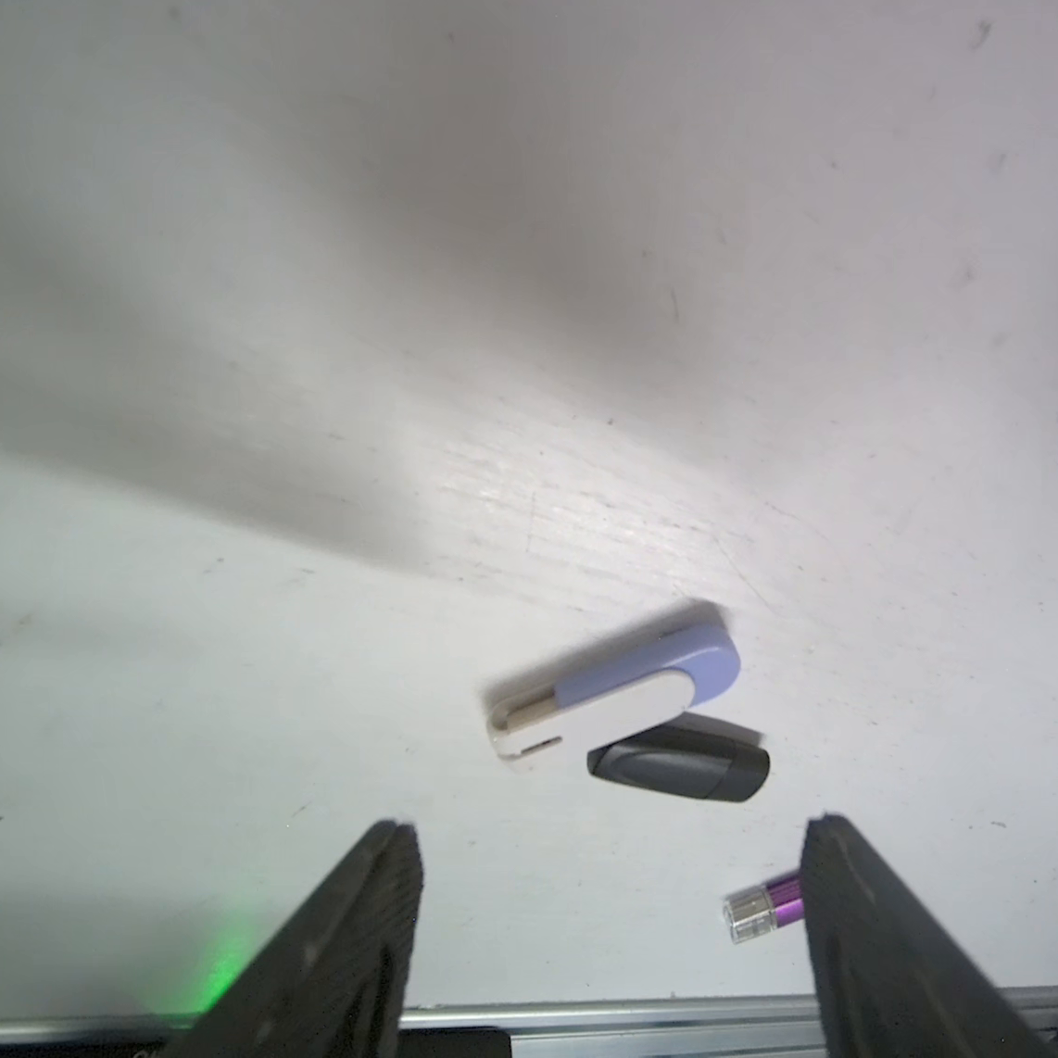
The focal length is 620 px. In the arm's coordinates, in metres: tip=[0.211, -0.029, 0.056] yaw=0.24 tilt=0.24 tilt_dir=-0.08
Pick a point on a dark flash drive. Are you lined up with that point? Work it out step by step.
Dark flash drive: pixel (685, 762)
Spot straight below the gripper: (567, 622)
Offset right in the image: about 0.028 m
Offset up in the image: about -0.046 m
Image right, in the arm's axes = (cos(yaw), sin(yaw)) = (cos(0.24), sin(0.24)) = (0.971, 0.238)
Image up, in the arm's axes = (-sin(yaw), cos(yaw)) = (-0.238, 0.971)
Move = offset right * image right + offset up * image up = 0.028 * (0.971, 0.238) + (-0.046) * (-0.238, 0.971) = (0.038, -0.038) m
New position = tip + move = (0.211, -0.029) + (0.038, -0.038) = (0.249, -0.067) m
Distance to move = sqrt(0.038^2 + (-0.038)^2) = 0.054 m
Lined up (within 0.02 m)? 0.054 >= 0.02, so no
